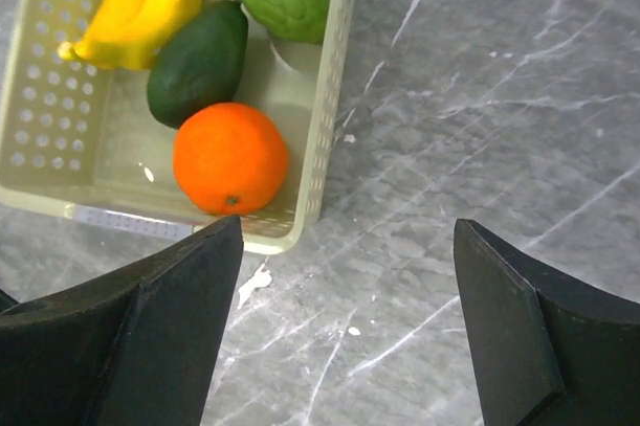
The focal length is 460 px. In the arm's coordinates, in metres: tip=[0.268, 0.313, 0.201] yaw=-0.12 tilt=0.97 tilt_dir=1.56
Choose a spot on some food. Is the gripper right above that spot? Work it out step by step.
Food: at (198, 67)
Spot straight below the gripper: (400, 221)
Gap right in the image ≈ -0.127 m
Gap up in the image ≈ 0.103 m
Image right, in the arm's axes = (cos(yaw), sin(yaw)) = (cos(-0.12), sin(-0.12)) = (0.993, -0.120)
Image up, in the arm's axes = (-sin(yaw), cos(yaw)) = (0.120, 0.993)
Move = gap right × image right + gap up × image up = -0.127 × (0.993, -0.120) + 0.103 × (0.120, 0.993) = (-0.114, 0.118) m
Goal = tip + move = (0.268, 0.313) + (-0.114, 0.118) = (0.154, 0.431) m
Distance to move = √((-0.114)² + 0.118²) = 0.164 m
Lined up (within 0.02 m)? 0.164 ≥ 0.02, so no
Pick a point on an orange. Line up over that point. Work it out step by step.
Orange: at (228, 148)
Spot straight below the gripper: (400, 221)
Gap right in the image ≈ -0.098 m
Gap up in the image ≈ 0.046 m
Image right, in the arm's axes = (cos(yaw), sin(yaw)) = (cos(-0.12), sin(-0.12)) = (0.993, -0.120)
Image up, in the arm's axes = (-sin(yaw), cos(yaw)) = (0.120, 0.993)
Move = gap right × image right + gap up × image up = -0.098 × (0.993, -0.120) + 0.046 × (0.120, 0.993) = (-0.092, 0.057) m
Goal = tip + move = (0.268, 0.313) + (-0.092, 0.057) = (0.176, 0.370) m
Distance to move = √((-0.092)² + 0.057²) = 0.108 m
Lined up before the move (within 0.02 m)? 0.108 ≥ 0.02, so no
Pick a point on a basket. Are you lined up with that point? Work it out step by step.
Basket: at (81, 153)
Spot straight below the gripper: (400, 221)
Gap right in the image ≈ -0.245 m
Gap up in the image ≈ 0.052 m
Image right, in the arm's axes = (cos(yaw), sin(yaw)) = (cos(-0.12), sin(-0.12)) = (0.993, -0.120)
Image up, in the arm's axes = (-sin(yaw), cos(yaw)) = (0.120, 0.993)
Move = gap right × image right + gap up × image up = -0.245 × (0.993, -0.120) + 0.052 × (0.120, 0.993) = (-0.237, 0.081) m
Goal = tip + move = (0.268, 0.313) + (-0.237, 0.081) = (0.031, 0.394) m
Distance to move = √((-0.237)² + 0.081²) = 0.250 m
Lined up (within 0.02 m)? 0.250 ≥ 0.02, so no
